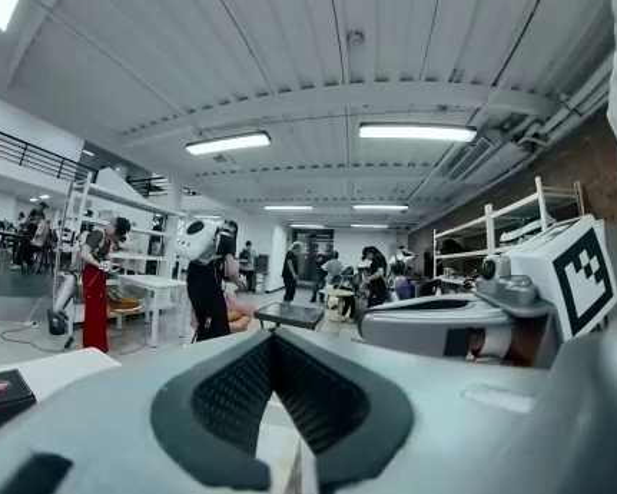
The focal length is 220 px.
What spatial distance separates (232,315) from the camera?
238.0cm

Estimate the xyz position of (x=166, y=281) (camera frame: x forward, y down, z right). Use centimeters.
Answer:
(252.5, 50.9, -189.0)

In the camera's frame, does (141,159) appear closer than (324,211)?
Yes

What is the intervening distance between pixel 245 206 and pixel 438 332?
4.98 meters

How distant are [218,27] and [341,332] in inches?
167.14

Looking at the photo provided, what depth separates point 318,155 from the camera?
336.1cm

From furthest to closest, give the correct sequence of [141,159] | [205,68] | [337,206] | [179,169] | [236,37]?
[337,206]
[179,169]
[141,159]
[205,68]
[236,37]

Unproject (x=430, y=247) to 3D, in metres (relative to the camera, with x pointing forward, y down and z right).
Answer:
(5.320, 0.039, 3.076)

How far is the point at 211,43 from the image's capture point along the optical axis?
1201mm

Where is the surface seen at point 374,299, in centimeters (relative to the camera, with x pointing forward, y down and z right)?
(365.9, 89.1, 111.4)

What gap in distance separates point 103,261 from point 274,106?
88.95 inches

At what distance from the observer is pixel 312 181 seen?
4235 mm

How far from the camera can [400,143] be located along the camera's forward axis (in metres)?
2.89

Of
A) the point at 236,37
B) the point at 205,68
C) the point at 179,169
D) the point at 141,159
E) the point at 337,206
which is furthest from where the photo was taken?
the point at 337,206

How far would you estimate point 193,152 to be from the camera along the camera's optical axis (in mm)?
2411

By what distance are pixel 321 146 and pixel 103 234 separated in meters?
3.00

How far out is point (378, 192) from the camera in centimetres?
480.6

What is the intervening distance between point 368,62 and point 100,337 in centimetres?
350.7

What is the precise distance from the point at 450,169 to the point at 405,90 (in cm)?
224.8

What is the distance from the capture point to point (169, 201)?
12.160 ft

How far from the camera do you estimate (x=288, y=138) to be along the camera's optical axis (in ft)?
9.29

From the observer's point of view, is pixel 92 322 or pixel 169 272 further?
pixel 169 272

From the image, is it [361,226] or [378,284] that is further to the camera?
[361,226]
